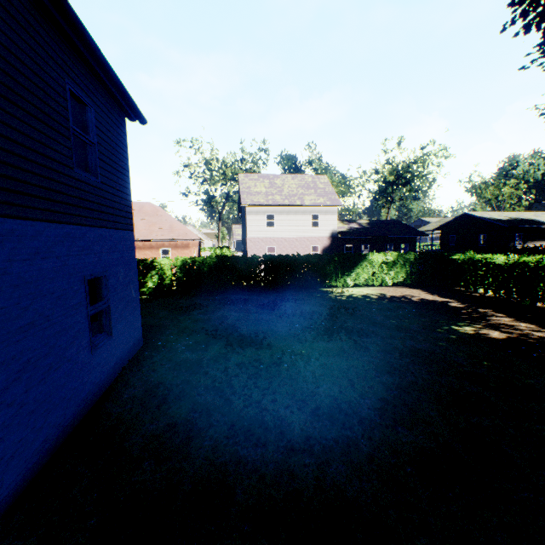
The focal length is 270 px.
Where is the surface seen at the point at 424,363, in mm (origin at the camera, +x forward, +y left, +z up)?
(6961, -3883, -2317)

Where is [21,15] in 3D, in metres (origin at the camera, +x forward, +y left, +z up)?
(3.81, 3.51, 3.59)

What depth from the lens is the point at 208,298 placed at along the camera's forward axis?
50.2ft

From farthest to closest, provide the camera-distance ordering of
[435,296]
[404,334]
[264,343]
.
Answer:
1. [435,296]
2. [404,334]
3. [264,343]

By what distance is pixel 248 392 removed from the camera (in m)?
5.73

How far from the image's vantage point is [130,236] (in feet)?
25.6

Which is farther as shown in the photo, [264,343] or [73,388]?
[264,343]

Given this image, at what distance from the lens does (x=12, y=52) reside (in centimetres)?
361

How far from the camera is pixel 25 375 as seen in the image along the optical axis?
12.0 ft

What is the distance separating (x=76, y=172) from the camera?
5.04m

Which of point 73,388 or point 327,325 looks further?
point 327,325

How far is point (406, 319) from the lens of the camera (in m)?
10.7

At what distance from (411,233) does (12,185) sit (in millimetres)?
34274

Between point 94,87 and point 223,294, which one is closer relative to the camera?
point 94,87

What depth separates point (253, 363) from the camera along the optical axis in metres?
7.12

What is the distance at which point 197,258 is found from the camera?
57.1 ft

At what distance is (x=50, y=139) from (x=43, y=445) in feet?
15.3

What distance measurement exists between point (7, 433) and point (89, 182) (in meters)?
4.42

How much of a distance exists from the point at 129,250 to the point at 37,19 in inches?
190

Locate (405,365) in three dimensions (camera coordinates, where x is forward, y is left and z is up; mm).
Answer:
(6840, -3345, -2341)

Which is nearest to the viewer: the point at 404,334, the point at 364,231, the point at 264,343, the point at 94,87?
the point at 94,87

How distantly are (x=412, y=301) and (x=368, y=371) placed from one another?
8.81 meters

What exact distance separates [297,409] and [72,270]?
480 cm
